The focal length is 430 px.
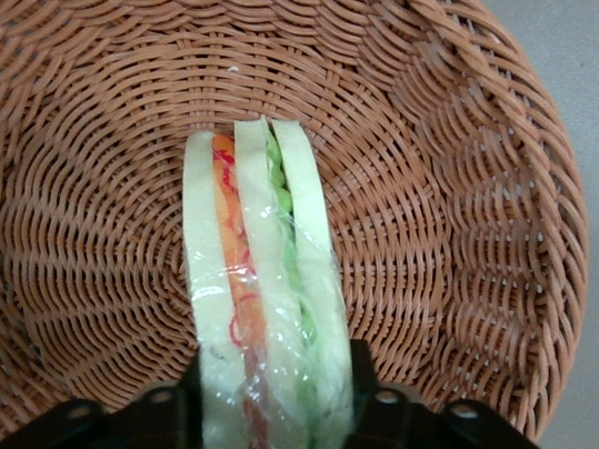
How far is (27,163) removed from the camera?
0.666 feet

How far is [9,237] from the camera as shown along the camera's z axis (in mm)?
212

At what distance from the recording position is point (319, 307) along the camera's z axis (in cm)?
13.7

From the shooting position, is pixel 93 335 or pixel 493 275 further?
pixel 93 335

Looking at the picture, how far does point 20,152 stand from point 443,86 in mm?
188

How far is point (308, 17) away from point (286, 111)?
0.130ft

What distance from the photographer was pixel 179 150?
0.198 m

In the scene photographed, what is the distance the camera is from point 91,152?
0.658 feet

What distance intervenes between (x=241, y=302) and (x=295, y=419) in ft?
0.124

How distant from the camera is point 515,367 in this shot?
0.555 feet

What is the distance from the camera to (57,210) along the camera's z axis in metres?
0.207

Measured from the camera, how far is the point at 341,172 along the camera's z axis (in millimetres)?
189

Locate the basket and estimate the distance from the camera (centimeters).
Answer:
(450, 171), 17.9 centimeters

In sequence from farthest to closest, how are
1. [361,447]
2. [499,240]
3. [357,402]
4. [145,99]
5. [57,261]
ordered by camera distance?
[57,261] → [145,99] → [499,240] → [357,402] → [361,447]

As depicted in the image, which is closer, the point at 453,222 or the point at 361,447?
the point at 361,447

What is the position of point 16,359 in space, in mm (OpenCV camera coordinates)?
(-140, 67, 219)

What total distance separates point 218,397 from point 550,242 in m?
0.123

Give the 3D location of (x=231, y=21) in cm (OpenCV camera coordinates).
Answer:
(-2.8, -8.4, 17.9)
